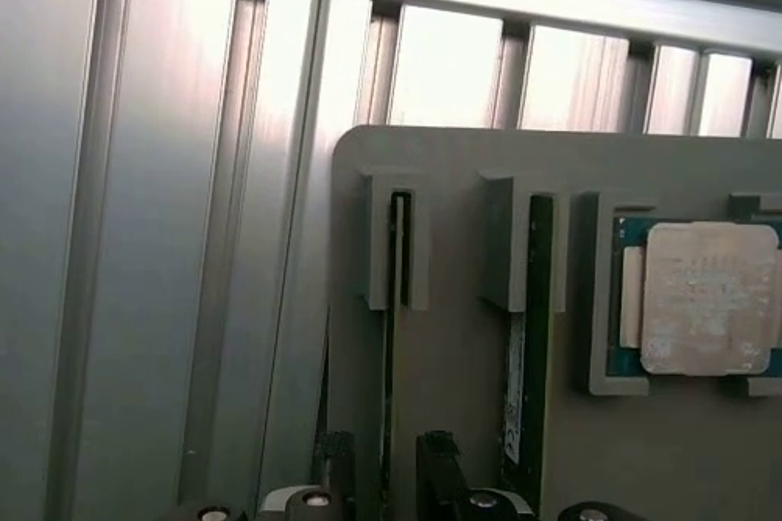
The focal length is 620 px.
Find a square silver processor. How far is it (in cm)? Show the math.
Pixel: (711, 317)
Endpoints: (705, 222), (705, 375)
Size in pixels = 375 - 222 = 153 px
Real size ~ 4.3 cm
Depth = focal length * real size / size in pixels = 620 * 4.3 / 153 = 17.4 cm
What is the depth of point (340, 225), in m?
0.180
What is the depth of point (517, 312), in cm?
16.6
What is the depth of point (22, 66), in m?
0.178
